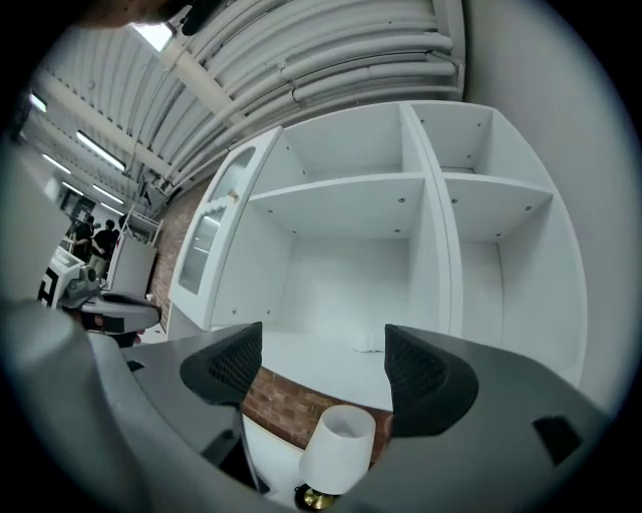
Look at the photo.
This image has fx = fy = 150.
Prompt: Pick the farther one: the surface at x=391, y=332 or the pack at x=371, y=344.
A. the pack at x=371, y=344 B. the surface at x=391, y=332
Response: A. the pack at x=371, y=344

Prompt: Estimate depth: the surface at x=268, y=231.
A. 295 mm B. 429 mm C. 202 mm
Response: B. 429 mm

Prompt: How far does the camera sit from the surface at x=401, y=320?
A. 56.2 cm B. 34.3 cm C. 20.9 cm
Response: B. 34.3 cm

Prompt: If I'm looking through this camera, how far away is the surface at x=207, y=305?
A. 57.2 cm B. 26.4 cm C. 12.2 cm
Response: B. 26.4 cm

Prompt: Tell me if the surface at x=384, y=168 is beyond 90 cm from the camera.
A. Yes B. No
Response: B. No

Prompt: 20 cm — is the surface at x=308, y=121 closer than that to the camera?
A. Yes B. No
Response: B. No

